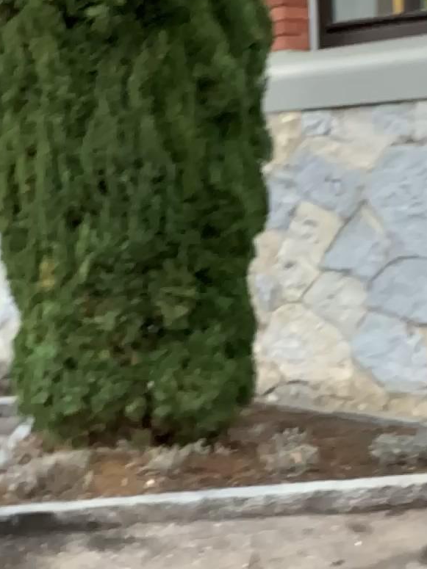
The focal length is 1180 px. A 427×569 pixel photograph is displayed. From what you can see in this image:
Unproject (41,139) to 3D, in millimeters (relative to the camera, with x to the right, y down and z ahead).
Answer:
(-679, -573, 4653)

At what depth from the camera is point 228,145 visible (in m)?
4.79

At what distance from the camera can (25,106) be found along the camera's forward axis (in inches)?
185

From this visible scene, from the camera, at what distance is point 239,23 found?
478 cm

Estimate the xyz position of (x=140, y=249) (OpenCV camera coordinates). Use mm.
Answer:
(-286, -138, 4641)

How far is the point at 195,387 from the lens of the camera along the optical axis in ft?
15.8

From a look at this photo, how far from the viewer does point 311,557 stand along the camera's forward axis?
4030 millimetres

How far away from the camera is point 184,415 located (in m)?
4.86

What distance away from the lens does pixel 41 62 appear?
4.57m

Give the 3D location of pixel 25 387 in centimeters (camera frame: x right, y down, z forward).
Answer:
(-78, 43, 490)

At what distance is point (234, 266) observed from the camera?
16.0 ft

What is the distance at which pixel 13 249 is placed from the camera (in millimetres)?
4870
